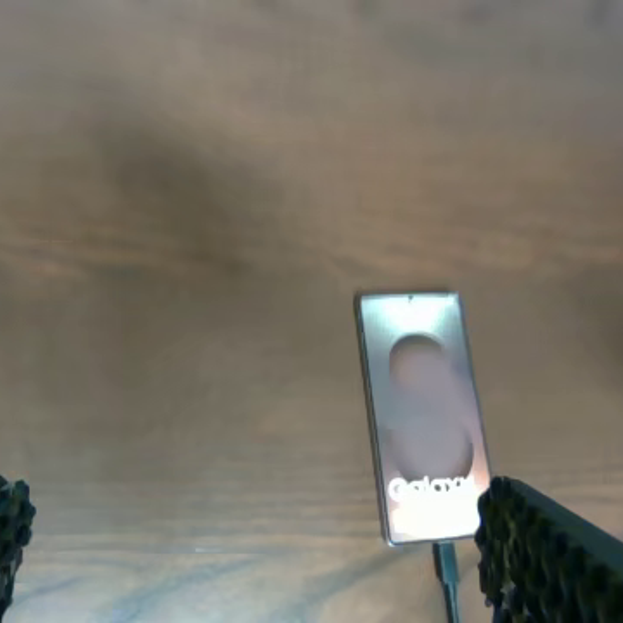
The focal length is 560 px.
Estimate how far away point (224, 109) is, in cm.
42.5
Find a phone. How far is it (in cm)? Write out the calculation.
Pixel: (430, 452)
Edges: (410, 293), (440, 539)
Apparent span = sqrt((440 - 410)^2 + (539 - 293)^2) = 248 px
Physical span ≈ 16.3 cm
Depth = focal length * physical span / apparent span = 560 * 16.3 / 248 = 36.8 cm
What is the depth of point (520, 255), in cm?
43.6
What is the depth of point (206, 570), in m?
0.327
